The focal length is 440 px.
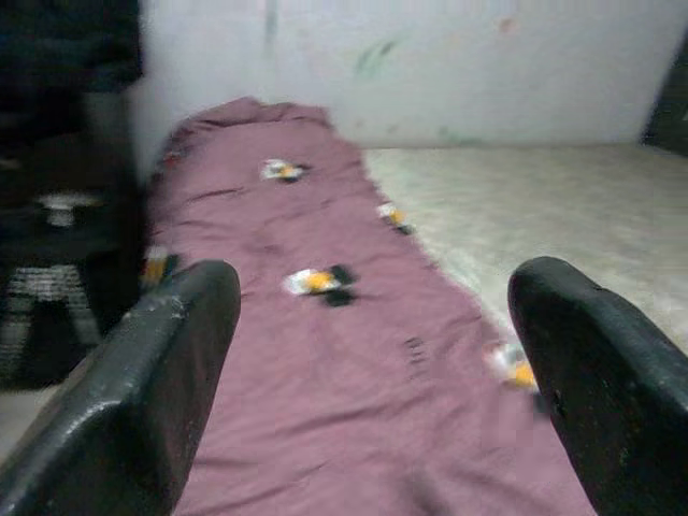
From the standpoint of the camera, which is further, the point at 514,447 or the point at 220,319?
the point at 514,447

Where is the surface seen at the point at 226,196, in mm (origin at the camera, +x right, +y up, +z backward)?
(-265, 130, -952)

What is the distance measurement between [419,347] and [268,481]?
0.876ft

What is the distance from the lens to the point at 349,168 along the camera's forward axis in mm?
1142

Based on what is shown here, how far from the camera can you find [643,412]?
0.06 m

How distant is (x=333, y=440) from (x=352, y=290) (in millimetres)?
282

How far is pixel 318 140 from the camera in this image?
3.927ft

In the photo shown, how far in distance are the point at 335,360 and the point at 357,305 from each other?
0.12m

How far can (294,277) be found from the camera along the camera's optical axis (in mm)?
729

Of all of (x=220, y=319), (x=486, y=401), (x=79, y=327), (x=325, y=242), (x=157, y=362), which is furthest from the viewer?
(x=79, y=327)

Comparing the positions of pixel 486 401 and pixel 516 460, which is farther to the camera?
pixel 486 401

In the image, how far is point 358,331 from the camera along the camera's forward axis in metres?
0.63

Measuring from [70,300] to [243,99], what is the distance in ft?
2.24

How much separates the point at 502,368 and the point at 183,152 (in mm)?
914

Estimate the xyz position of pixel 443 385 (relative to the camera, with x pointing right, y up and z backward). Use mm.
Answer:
(119, -162, -546)

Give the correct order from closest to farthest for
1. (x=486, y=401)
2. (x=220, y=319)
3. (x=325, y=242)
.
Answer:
(x=220, y=319) < (x=486, y=401) < (x=325, y=242)

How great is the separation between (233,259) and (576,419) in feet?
2.41

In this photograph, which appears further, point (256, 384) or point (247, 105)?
point (247, 105)

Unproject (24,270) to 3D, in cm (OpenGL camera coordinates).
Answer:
(-67.0, -3.0, -90.0)

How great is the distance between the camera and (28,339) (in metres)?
0.93

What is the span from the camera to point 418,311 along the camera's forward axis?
67.3 centimetres

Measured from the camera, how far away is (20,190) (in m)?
0.89

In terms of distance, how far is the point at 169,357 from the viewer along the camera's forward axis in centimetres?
6.4
